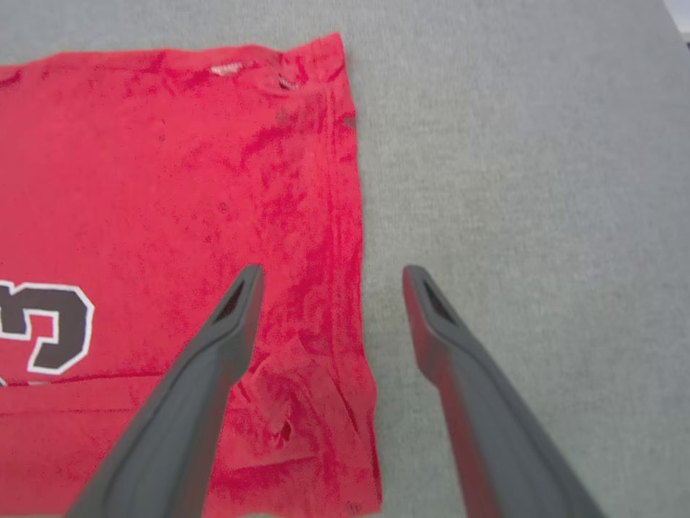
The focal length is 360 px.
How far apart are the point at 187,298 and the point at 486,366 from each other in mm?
149

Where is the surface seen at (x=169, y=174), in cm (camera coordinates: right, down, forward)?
(-9.9, -4.8, 19.2)

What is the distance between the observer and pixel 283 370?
162mm

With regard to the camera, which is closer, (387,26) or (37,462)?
(37,462)

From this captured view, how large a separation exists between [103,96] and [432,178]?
8.12 inches

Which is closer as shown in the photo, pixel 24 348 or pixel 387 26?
pixel 24 348

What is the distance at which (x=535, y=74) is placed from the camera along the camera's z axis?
22.5 cm

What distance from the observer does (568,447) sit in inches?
6.88

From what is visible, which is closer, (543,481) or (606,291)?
(543,481)

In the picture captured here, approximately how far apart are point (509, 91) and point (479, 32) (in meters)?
0.05

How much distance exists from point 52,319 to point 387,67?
0.786ft

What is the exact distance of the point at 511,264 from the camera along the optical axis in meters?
0.19

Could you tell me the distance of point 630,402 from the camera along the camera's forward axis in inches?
7.06

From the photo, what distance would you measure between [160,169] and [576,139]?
0.804 ft

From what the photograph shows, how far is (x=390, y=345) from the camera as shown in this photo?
0.589 feet

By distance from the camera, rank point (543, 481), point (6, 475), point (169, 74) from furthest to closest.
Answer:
point (169, 74), point (6, 475), point (543, 481)

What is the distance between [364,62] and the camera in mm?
222

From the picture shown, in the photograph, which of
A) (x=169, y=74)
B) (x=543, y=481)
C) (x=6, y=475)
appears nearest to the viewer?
(x=543, y=481)

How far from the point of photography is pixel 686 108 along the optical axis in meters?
0.23

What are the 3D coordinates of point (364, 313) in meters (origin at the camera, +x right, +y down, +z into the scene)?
(0.010, 0.028, 0.182)

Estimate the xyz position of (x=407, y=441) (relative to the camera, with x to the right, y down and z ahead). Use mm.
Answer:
(30, 89, 173)

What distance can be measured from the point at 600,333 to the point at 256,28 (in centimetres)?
27.7

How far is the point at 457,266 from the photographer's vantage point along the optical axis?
18.9 centimetres
